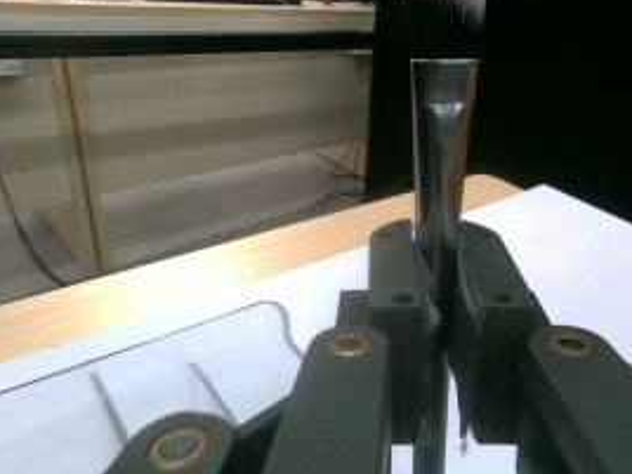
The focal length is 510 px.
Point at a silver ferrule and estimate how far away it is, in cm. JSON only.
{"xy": [442, 76], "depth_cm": 8.3}
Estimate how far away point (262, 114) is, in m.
1.672
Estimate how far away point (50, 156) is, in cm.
128.1
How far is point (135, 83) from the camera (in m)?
1.361
